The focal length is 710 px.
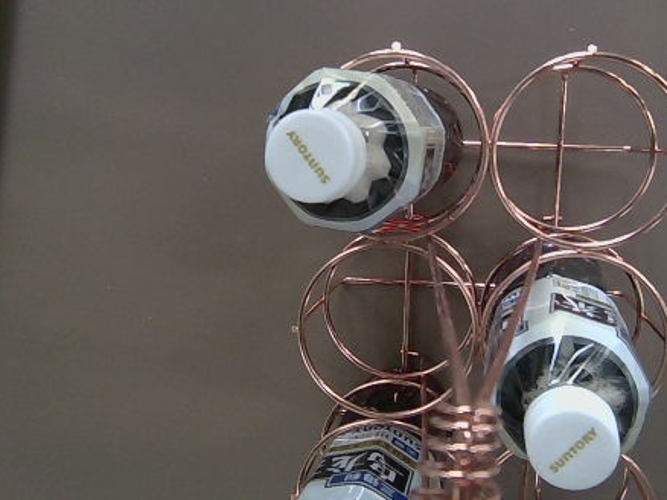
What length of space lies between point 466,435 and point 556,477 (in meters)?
0.039

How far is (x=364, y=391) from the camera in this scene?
445mm

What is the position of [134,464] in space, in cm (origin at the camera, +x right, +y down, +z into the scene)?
(-13.2, 14.3, 48.7)

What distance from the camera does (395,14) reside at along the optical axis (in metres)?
0.416

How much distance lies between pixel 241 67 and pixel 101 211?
0.128m

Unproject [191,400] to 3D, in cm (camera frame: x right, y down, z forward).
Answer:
(-9.3, 9.8, 47.4)

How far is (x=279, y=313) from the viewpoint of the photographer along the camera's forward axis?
45.7 cm

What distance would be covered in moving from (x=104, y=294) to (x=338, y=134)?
11.54 inches

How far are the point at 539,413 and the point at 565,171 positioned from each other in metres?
0.230

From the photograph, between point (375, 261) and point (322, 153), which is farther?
point (375, 261)

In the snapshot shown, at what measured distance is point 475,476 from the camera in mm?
204

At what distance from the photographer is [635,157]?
0.411 meters

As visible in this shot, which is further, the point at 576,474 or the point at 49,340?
the point at 49,340

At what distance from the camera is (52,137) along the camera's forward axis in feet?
1.497

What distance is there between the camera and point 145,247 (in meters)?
0.461

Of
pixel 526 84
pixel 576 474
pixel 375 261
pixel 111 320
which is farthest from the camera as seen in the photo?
pixel 111 320

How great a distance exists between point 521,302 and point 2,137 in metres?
0.351

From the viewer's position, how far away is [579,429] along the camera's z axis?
0.714 ft

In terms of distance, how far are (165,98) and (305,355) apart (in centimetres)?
18.0

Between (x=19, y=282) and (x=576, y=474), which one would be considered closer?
(x=576, y=474)

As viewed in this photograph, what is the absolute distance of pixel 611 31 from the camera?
40.1 cm

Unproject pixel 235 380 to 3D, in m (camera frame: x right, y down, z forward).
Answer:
(-0.063, 0.085, 0.468)

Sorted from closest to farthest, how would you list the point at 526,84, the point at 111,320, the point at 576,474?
the point at 576,474, the point at 526,84, the point at 111,320
